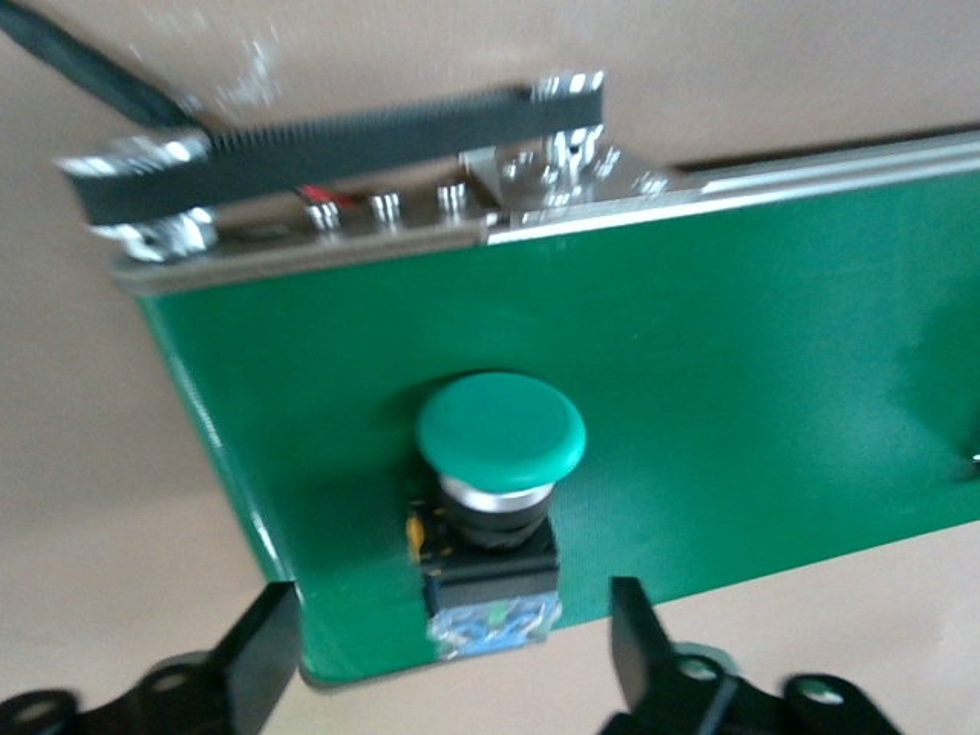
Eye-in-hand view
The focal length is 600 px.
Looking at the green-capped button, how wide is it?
roughly 4.2 cm

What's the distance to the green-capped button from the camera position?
roughly 14.4 cm

